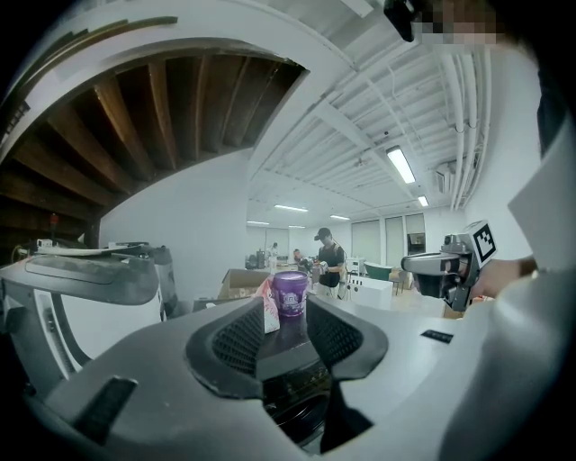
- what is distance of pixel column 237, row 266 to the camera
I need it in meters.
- 1.600m, roughly.
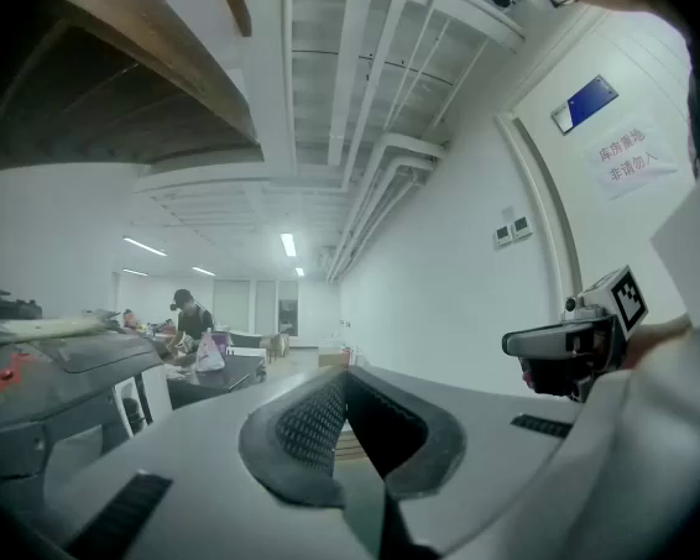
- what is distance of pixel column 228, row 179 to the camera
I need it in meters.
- 1.386m, roughly.
